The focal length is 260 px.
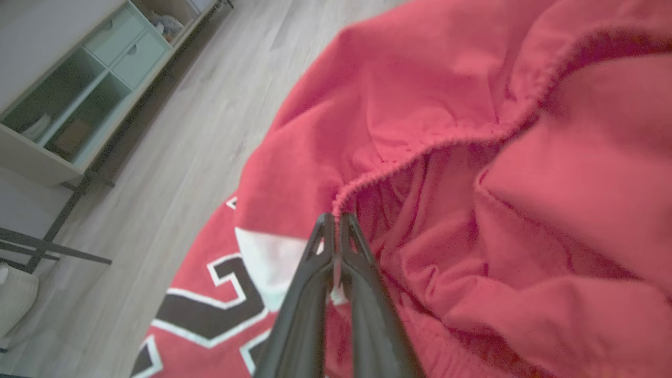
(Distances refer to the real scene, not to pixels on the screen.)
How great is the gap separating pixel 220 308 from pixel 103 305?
1077 millimetres

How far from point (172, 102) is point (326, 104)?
1.840m

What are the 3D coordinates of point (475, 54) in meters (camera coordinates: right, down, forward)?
(0.069, -0.072, 0.124)

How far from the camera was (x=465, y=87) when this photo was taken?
0.126 metres

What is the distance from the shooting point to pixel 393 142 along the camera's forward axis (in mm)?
131

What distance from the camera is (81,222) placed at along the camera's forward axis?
1.235 m

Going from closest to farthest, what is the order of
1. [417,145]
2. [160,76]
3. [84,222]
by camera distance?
[417,145]
[84,222]
[160,76]

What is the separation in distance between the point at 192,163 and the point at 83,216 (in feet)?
2.478

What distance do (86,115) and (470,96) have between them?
6.548 feet

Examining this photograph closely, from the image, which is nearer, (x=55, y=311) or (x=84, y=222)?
(x=55, y=311)

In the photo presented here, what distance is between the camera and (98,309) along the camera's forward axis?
0.843m

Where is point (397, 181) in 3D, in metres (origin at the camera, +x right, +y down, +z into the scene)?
(0.031, -0.009, 0.130)

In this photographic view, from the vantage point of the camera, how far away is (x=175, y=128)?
134.0 centimetres

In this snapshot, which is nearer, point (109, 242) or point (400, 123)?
point (400, 123)

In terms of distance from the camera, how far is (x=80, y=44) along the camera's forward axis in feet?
3.820

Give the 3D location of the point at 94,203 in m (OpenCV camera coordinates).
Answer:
(-1.250, 0.017, 1.280)

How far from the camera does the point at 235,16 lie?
202.5cm

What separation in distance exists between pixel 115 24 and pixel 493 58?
6.394 ft

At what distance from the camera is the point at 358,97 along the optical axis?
0.452 ft

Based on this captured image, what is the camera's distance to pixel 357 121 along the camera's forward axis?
0.137 meters

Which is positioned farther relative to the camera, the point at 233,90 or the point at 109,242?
the point at 233,90

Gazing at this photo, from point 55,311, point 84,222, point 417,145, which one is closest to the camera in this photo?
point 417,145

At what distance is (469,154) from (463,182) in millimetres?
14
